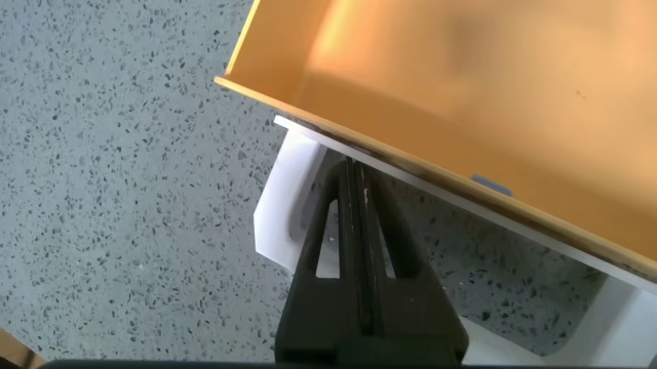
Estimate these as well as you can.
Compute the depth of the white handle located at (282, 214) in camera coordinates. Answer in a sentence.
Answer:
The distance between the lens and the white handle located at (282, 214) is 13.5cm.
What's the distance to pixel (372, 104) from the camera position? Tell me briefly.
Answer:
The scene depth at pixel (372, 104) is 15.8cm.
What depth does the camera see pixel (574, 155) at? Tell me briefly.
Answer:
The depth of pixel (574, 155) is 14.0cm.
